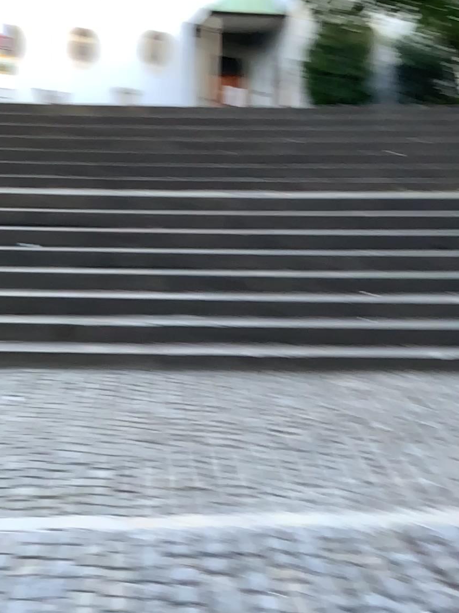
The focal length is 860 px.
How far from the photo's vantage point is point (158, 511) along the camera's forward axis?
359cm

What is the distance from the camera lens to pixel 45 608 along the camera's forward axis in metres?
2.68

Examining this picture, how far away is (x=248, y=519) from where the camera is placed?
11.6 feet

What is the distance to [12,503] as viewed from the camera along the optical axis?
11.9ft

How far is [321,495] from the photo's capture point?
385 centimetres

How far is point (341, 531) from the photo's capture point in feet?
11.2

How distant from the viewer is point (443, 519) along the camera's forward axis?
359 cm
